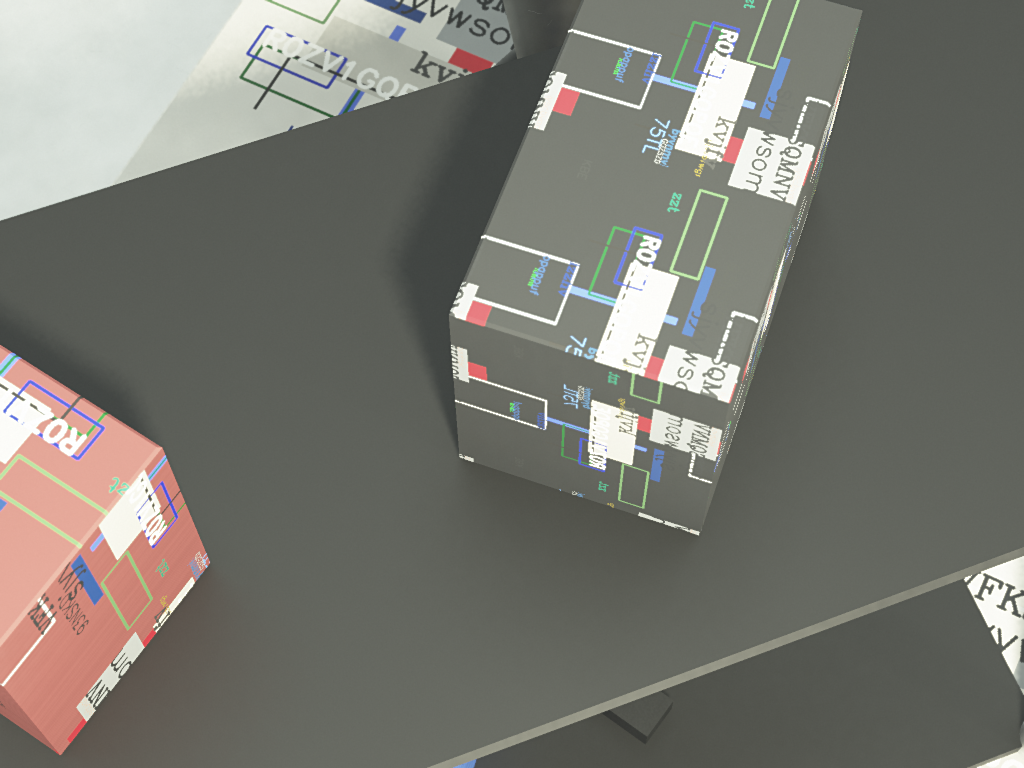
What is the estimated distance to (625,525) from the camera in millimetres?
491

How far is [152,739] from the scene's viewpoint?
0.467m

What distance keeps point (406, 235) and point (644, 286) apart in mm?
119

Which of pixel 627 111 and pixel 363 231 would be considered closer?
pixel 627 111

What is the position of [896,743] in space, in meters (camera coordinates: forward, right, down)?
(0.758, 0.155, 0.145)

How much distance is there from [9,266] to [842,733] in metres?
0.399

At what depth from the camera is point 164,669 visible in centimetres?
47.5

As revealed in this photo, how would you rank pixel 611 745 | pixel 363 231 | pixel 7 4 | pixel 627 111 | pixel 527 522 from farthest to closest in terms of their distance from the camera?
1. pixel 7 4
2. pixel 611 745
3. pixel 363 231
4. pixel 527 522
5. pixel 627 111

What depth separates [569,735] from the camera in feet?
2.493

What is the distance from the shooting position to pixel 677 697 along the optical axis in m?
0.767

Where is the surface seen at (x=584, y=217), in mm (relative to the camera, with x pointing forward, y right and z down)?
(438, 17, -39)

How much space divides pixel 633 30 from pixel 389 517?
140mm

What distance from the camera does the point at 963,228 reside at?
53.0 centimetres

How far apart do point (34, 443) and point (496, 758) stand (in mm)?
375

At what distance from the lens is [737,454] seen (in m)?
0.500

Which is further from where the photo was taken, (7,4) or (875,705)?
(7,4)

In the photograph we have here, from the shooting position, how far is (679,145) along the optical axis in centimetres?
44.7

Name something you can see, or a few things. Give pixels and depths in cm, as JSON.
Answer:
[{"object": "box", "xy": [646, 246], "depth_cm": 43.5}]
